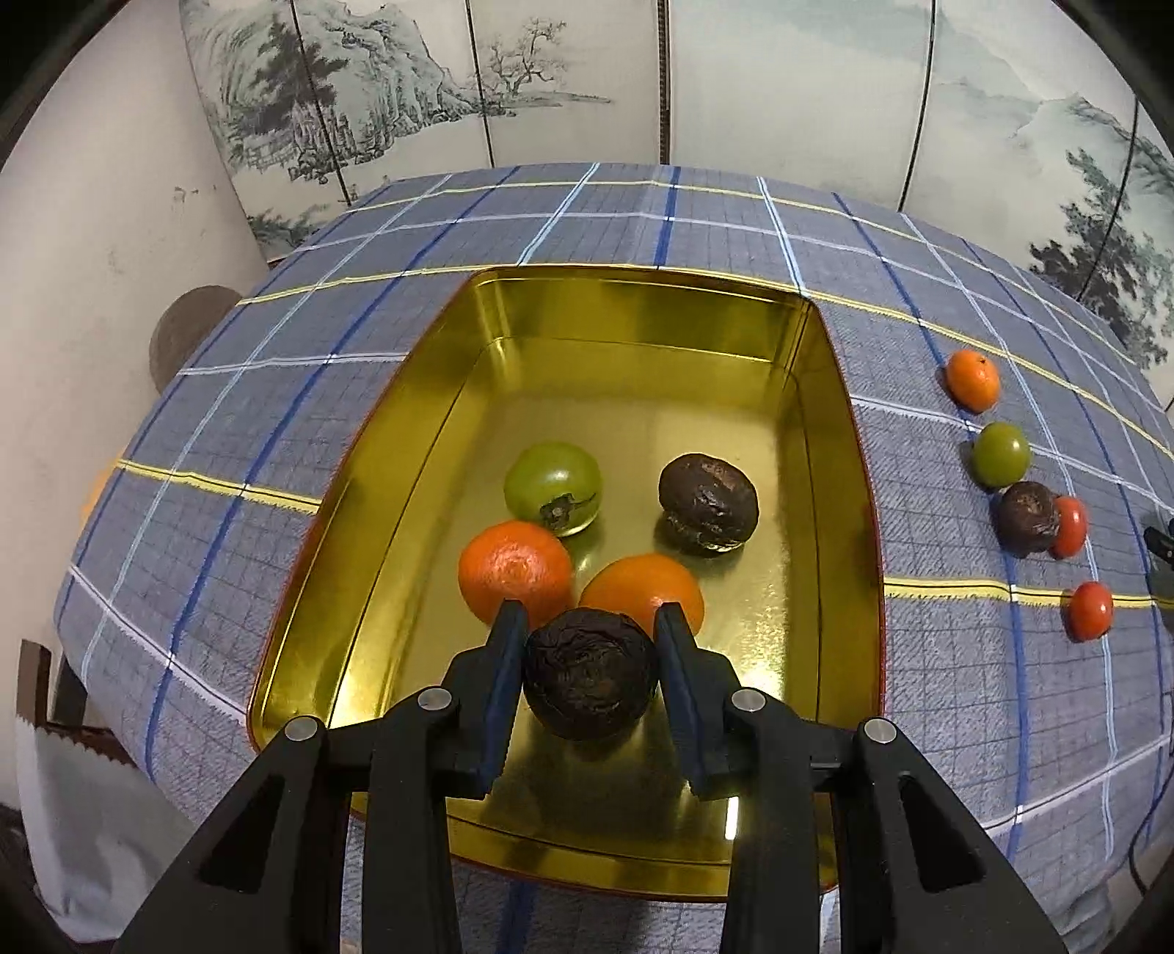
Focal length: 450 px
Query: Scanning the photo from top to bottom, do you reach the green fruit at (552, 485) before the dark brown round fruit at (588, 667)?
Options: no | yes
Result: yes
Query: If I tell someone to run a cable straight from the camera to one object, which needs less cable, the green fruit at (552, 485) or the dark brown round fruit at (588, 667)?
Options: the dark brown round fruit | the green fruit
Result: the dark brown round fruit
